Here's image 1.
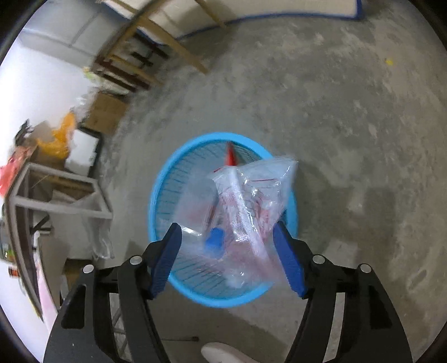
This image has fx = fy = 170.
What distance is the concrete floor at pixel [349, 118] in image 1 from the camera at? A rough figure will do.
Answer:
~0.34 m
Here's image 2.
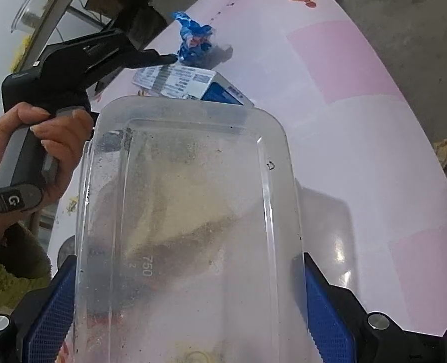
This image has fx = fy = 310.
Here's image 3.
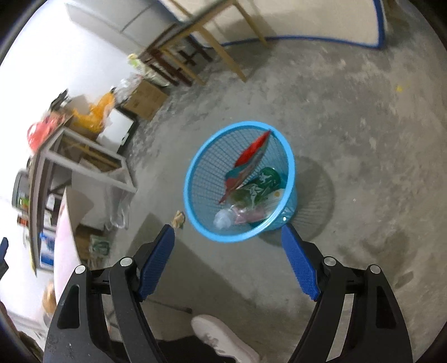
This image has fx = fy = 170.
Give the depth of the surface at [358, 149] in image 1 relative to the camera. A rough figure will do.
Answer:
~0.32 m
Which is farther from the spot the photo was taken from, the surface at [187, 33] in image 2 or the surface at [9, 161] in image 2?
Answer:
the surface at [187, 33] in image 2
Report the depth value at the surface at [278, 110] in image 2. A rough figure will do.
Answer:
~0.22 m
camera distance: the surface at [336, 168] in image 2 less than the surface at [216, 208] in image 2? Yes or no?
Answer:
no
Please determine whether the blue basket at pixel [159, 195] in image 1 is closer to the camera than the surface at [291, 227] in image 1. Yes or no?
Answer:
no
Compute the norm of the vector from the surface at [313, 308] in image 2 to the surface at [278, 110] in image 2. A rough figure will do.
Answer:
~0.16 m
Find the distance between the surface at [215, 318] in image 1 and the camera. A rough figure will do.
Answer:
~0.43 m
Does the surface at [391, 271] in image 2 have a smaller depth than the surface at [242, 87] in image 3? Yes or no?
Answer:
yes
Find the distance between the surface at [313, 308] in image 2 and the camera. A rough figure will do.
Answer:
~0.10 m
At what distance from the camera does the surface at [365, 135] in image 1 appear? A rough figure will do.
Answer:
~0.31 m
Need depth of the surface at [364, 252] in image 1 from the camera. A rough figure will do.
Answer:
~0.28 m
